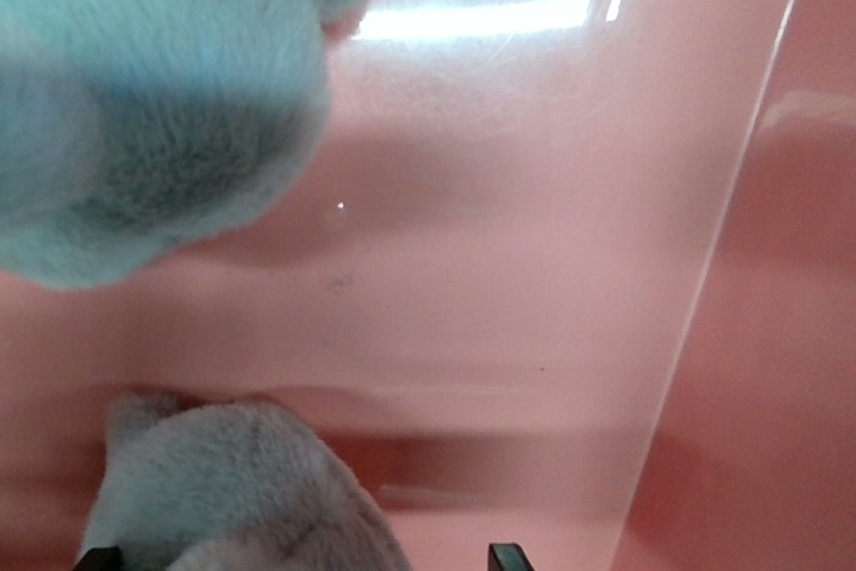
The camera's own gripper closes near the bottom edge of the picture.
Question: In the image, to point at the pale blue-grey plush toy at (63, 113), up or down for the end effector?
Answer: Up, toward the pale blue-grey plush toy at (63, 113).

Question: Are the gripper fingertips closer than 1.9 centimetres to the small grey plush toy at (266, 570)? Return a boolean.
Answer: false

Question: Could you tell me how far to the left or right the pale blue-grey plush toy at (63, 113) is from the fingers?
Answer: My estimate is 2.9 centimetres to the left.

